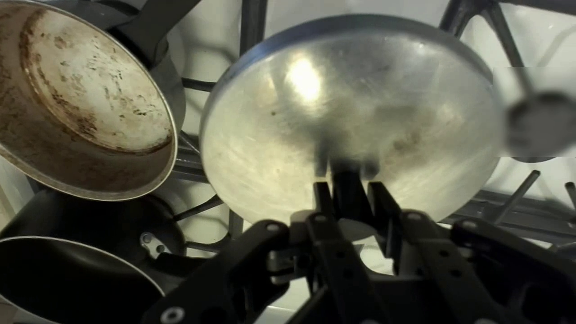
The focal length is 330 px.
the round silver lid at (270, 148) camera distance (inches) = 6
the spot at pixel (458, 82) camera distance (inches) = 5
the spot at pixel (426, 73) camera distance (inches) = 5
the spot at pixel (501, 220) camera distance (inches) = 15
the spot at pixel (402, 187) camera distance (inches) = 7
